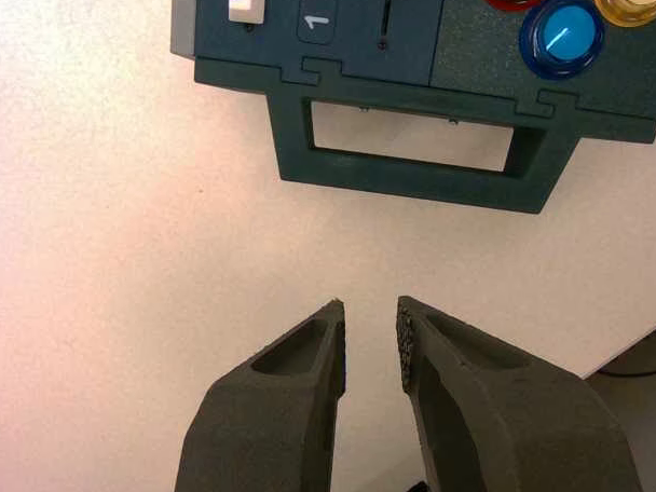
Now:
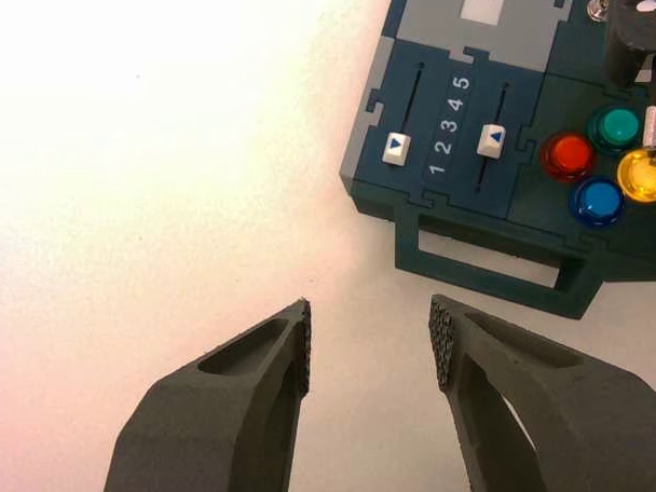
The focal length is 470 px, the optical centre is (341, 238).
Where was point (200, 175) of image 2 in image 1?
[10, 70]
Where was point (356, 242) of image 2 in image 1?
[246, 129]
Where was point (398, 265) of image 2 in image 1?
[290, 178]
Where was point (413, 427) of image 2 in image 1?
[357, 336]
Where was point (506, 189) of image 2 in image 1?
[426, 37]
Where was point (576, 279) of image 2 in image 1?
[534, 158]
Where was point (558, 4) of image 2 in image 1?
out of view
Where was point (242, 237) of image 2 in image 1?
[96, 150]
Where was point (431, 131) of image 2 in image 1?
out of view
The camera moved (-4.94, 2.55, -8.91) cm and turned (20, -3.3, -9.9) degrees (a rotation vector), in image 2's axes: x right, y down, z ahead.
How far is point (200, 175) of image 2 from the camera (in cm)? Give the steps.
In image 1: (10, 70)
Lens distortion: small
Without the rotation = (10, 70) rotated by (-20, 3.3, 9.9) degrees = (88, 197)
Parallax in x = 88 - 200 = -112 px
Pixels from centre = 88 - 341 = -253 px
Depth = (focal length × move right - pixels from centre × move ahead) / parallax = (470 × (-4.94) - (-253) × (-8.91)) / (-112) = (-2321.8 - 2254.23) / (-112) = -4576.03 / (-112) = 40.9 cm
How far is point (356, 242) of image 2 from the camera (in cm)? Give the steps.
In image 1: (246, 129)
Lens distortion: small
Without the rotation = (246, 129) rotated by (-20, 3.3, 9.9) degrees = (281, 283)
Parallax in x = 281 - 356 = -75 px
Pixels from centre = 281 - 341 = -60 px
Depth = (focal length × move right - pixels from centre × move ahead) / parallax = (470 × (-4.94) - (-60) × (-8.91)) / (-75) = (-2321.8 - 534.6) / (-75) = -2856.4 / (-75) = 38.1 cm
